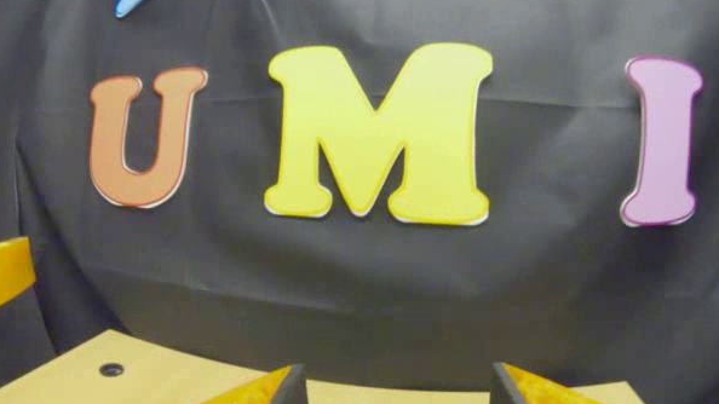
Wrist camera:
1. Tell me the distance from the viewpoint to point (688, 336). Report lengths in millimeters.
488 millimeters
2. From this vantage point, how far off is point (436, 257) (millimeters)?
579 millimeters
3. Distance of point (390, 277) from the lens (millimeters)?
595 millimeters
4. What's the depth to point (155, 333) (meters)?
0.721 meters
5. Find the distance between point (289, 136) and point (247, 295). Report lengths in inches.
12.6 inches
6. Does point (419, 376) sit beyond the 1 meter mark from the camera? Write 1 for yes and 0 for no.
0
